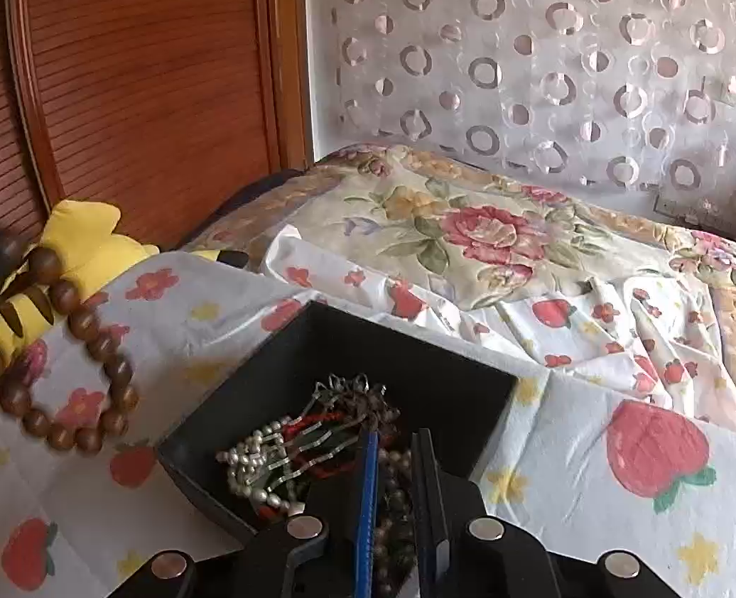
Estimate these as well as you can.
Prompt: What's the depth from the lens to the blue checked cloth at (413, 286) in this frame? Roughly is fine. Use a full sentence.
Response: I don't see any blue checked cloth in this image.

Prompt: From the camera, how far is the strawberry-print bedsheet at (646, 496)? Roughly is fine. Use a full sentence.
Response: The camera sees the strawberry-print bedsheet at (646, 496) at a depth of 19 cm.

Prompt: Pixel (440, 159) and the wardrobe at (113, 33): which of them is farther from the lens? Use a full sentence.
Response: Depth comparison of pixel (440, 159) and the wardrobe at (113, 33): the farther is pixel (440, 159).

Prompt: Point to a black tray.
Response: (254, 381)

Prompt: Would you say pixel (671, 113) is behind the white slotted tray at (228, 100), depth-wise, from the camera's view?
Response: No white slotted tray in view, so I can't say.

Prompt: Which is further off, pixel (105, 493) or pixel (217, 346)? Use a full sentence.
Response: For pixel (105, 493) versus pixel (217, 346), the deeper object is pixel (217, 346).

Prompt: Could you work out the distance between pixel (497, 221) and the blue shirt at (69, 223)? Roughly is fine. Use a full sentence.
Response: I can't answer that: there isn't a blue shirt in the photo.

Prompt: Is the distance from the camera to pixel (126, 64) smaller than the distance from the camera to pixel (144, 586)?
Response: no

